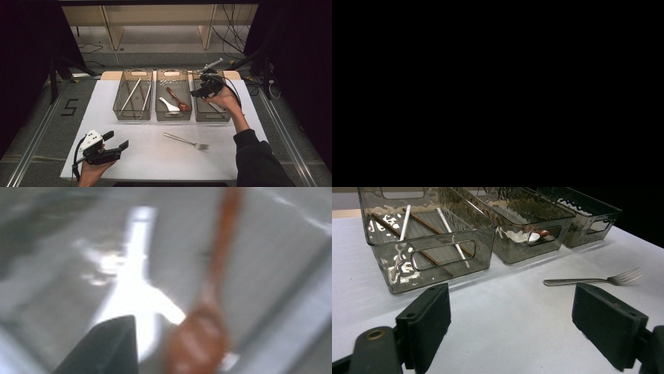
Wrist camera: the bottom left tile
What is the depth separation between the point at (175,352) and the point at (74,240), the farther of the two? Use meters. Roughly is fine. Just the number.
0.07
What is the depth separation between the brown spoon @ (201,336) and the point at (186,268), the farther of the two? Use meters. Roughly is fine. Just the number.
0.05
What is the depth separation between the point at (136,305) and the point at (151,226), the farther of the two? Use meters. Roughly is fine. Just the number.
0.05
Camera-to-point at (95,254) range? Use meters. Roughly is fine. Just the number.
0.30
